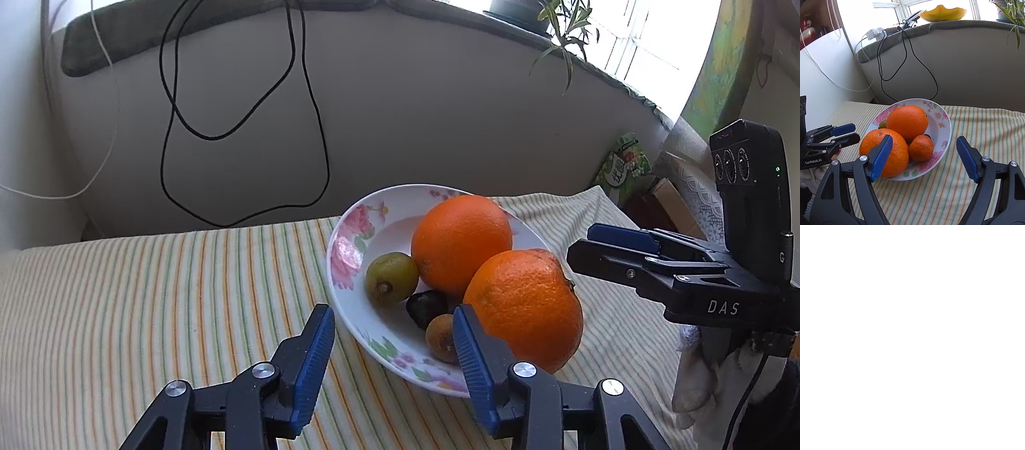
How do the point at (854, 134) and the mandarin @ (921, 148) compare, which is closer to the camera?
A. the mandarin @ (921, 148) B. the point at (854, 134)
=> A
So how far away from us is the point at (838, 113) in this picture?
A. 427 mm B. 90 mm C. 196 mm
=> A
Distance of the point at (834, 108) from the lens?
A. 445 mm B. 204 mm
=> A
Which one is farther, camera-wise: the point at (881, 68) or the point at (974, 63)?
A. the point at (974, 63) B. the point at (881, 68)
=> B
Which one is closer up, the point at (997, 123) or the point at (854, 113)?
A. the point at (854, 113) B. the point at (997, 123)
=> B
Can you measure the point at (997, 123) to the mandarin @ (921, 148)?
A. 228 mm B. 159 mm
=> B
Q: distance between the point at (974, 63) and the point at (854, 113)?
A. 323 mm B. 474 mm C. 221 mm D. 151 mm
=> B
